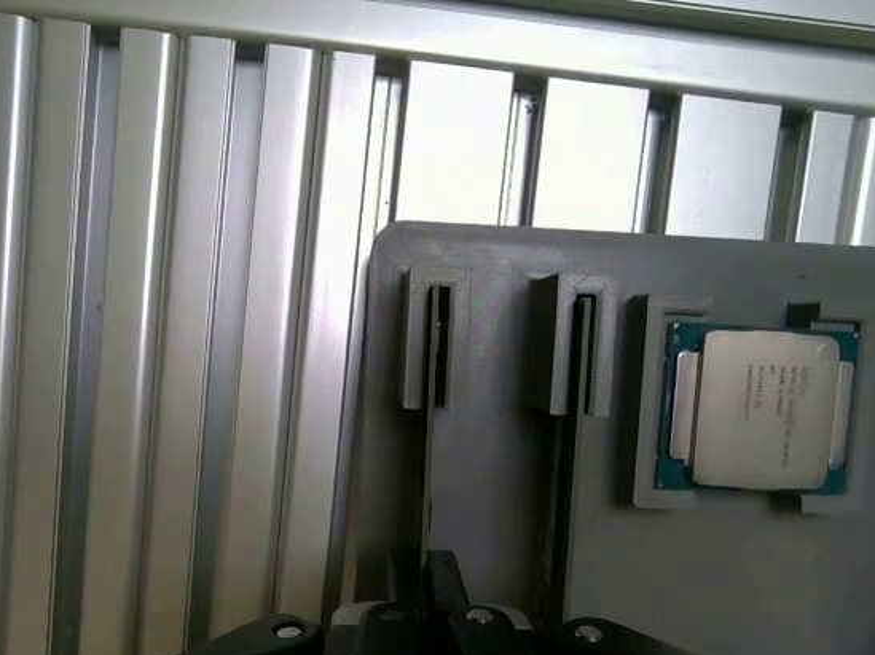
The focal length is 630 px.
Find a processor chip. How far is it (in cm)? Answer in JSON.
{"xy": [754, 408], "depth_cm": 16.4}
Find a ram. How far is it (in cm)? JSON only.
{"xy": [426, 478], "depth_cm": 16.2}
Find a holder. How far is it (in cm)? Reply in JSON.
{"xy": [499, 478], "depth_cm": 17.6}
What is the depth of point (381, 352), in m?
0.177
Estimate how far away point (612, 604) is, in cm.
17.9
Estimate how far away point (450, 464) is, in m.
0.176
